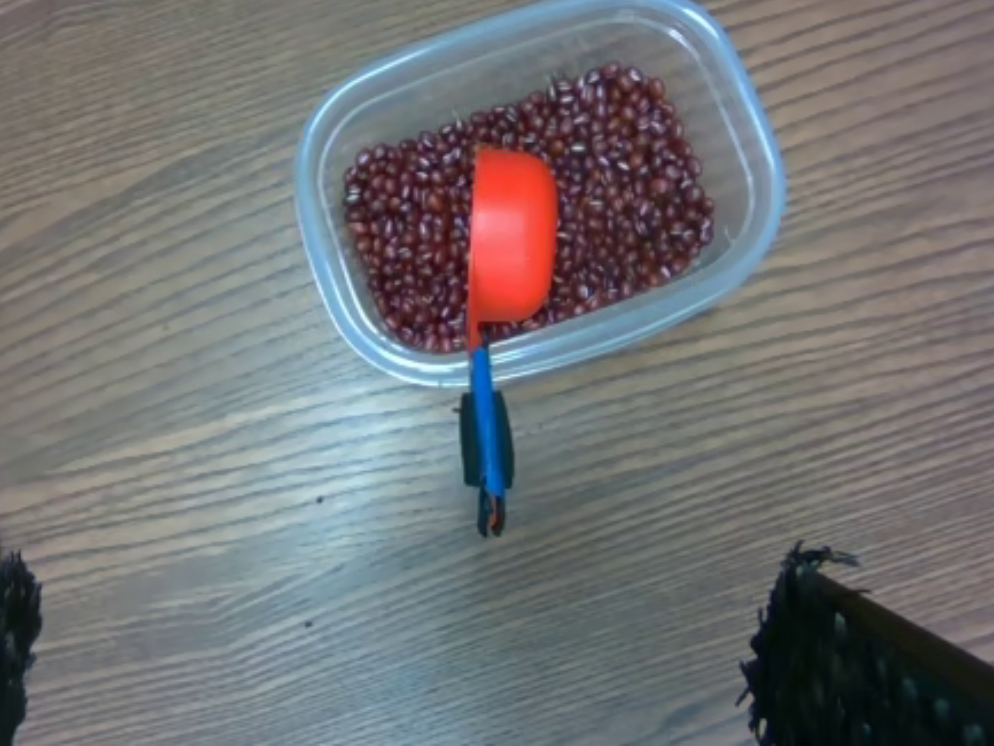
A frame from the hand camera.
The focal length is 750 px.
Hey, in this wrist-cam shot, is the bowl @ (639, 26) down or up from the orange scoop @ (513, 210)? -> up
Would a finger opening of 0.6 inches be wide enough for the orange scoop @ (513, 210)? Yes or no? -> no
